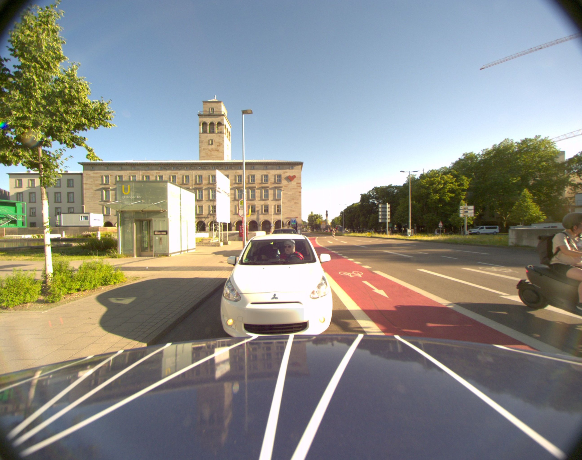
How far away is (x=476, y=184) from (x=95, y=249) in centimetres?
7937

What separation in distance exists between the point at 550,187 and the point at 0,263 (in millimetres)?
86253

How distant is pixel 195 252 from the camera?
14339 mm

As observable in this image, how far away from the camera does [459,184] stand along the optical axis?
171 feet

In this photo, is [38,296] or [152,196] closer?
[38,296]

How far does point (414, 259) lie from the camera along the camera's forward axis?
10.3 m

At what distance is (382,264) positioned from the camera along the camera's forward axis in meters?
9.08

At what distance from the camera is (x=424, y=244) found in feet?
59.3

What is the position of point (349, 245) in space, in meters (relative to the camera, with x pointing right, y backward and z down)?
(5.37, -19.08, 1.27)

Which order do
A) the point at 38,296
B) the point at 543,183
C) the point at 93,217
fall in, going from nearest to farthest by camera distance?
the point at 38,296 → the point at 93,217 → the point at 543,183

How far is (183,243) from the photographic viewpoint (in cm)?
1301

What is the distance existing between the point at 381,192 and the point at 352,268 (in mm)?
73218

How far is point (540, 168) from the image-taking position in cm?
5113

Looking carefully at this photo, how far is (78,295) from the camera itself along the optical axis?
481 centimetres

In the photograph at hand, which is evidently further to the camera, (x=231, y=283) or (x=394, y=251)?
(x=394, y=251)

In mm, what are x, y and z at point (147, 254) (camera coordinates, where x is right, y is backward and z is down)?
(-8318, -11748, 1256)

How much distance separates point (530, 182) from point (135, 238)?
95.1 metres

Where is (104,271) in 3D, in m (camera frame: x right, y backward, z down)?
(-5.30, -5.78, 1.10)

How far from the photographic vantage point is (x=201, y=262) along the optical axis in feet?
33.7

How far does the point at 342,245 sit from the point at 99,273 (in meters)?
17.6

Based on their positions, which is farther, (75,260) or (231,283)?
(75,260)

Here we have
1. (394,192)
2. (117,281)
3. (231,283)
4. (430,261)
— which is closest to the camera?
(231,283)

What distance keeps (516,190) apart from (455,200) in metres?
14.6
